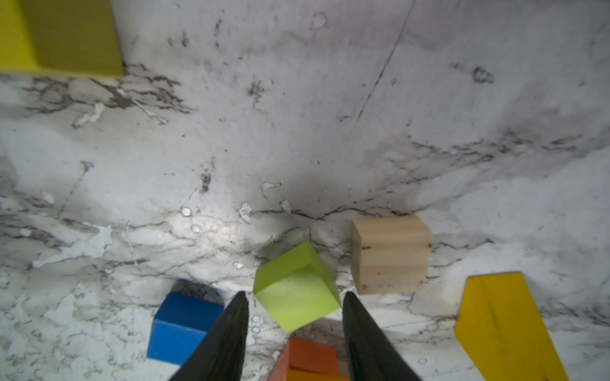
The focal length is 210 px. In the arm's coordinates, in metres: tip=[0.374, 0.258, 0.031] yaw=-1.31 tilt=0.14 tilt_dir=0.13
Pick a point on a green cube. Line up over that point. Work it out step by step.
Green cube: at (297, 290)
Where the gripper would land: (294, 304)
Gap right in the picture ≈ 0.002 m
Gap up in the picture ≈ 0.007 m
Picture right, in the arm's axes = (cos(yaw), sin(yaw)) = (cos(-1.31), sin(-1.31)) = (0.258, -0.966)
Picture up, in the arm's axes = (-sin(yaw), cos(yaw)) = (0.966, 0.258)
Move = gap right · picture right + gap up · picture up = 0.002 · (0.258, -0.966) + 0.007 · (0.966, 0.258) = (0.007, 0.000) m
New position = tip + move = (0.374, 0.258) + (0.007, 0.000) = (0.381, 0.258) m
Distance to move = √(0.007² + 0.000²) = 0.007 m
Lined up before the move (within 0.02 m)? 0.007 < 0.02, so yes
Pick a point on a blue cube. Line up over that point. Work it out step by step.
Blue cube: at (181, 326)
Where the gripper would land: (294, 304)
Gap right in the picture ≈ -0.053 m
Gap up in the picture ≈ -0.014 m
Picture right, in the arm's axes = (cos(yaw), sin(yaw)) = (cos(-1.31), sin(-1.31)) = (0.258, -0.966)
Picture up, in the arm's axes = (-sin(yaw), cos(yaw)) = (0.966, 0.258)
Move = gap right · picture right + gap up · picture up = -0.053 · (0.258, -0.966) + (-0.014) · (0.966, 0.258) = (-0.027, 0.048) m
New position = tip + move = (0.374, 0.258) + (-0.027, 0.048) = (0.347, 0.306) m
Distance to move = √((-0.027)² + 0.048²) = 0.055 m
Lined up before the move (within 0.02 m)? 0.055 ≥ 0.02, so no
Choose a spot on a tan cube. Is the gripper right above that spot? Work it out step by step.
Tan cube: at (391, 254)
Where the gripper would land: (294, 304)
Gap right in the picture ≈ 0.041 m
Gap up in the picture ≈ 0.023 m
Picture right, in the arm's axes = (cos(yaw), sin(yaw)) = (cos(-1.31), sin(-1.31)) = (0.258, -0.966)
Picture up, in the arm's axes = (-sin(yaw), cos(yaw)) = (0.966, 0.258)
Move = gap right · picture right + gap up · picture up = 0.041 · (0.258, -0.966) + 0.023 · (0.966, 0.258) = (0.033, -0.034) m
New position = tip + move = (0.374, 0.258) + (0.033, -0.034) = (0.407, 0.224) m
Distance to move = √(0.033² + (-0.034)²) = 0.047 m
Lined up (within 0.02 m)? 0.047 ≥ 0.02, so no
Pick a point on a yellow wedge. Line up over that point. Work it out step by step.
Yellow wedge: at (505, 326)
Where the gripper would land: (294, 304)
Gap right in the picture ≈ 0.102 m
Gap up in the picture ≈ -0.017 m
Picture right, in the arm's axes = (cos(yaw), sin(yaw)) = (cos(-1.31), sin(-1.31)) = (0.258, -0.966)
Picture up, in the arm's axes = (-sin(yaw), cos(yaw)) = (0.966, 0.258)
Move = gap right · picture right + gap up · picture up = 0.102 · (0.258, -0.966) + (-0.017) · (0.966, 0.258) = (0.010, -0.103) m
New position = tip + move = (0.374, 0.258) + (0.010, -0.103) = (0.384, 0.155) m
Distance to move = √(0.010² + (-0.103)²) = 0.103 m
Lined up before the move (within 0.02 m)? 0.103 ≥ 0.02, so no
